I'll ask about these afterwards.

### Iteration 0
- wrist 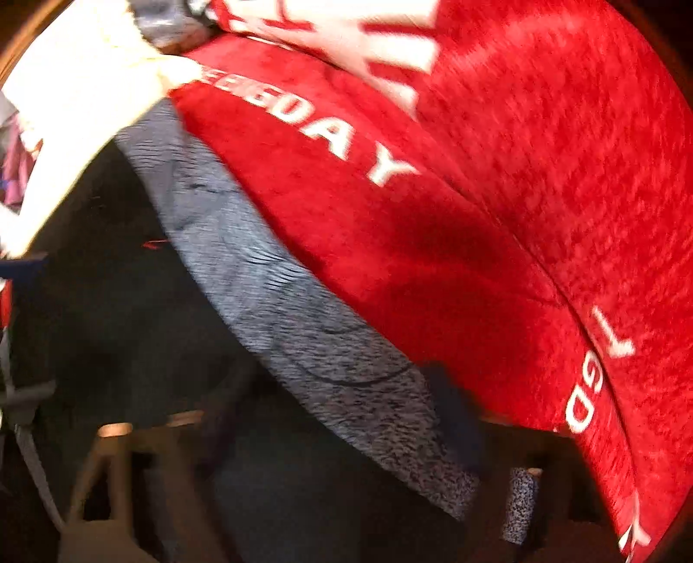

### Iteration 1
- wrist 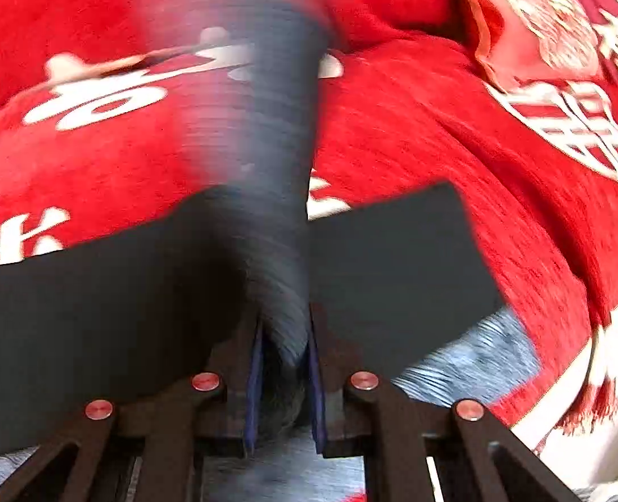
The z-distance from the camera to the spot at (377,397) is 7.4 cm.
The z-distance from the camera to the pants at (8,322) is 13.4 cm.
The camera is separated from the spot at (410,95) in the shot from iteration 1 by 38.1 cm.
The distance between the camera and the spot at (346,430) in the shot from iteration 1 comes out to 6.9 cm.
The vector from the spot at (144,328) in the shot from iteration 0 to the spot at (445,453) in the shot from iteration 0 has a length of 15.0 cm.
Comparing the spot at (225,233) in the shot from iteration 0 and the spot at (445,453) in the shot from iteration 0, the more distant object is the spot at (225,233) in the shot from iteration 0.
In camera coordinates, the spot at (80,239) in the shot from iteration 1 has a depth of 19.0 cm.
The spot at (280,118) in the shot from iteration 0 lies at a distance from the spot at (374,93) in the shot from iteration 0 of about 7.4 cm.
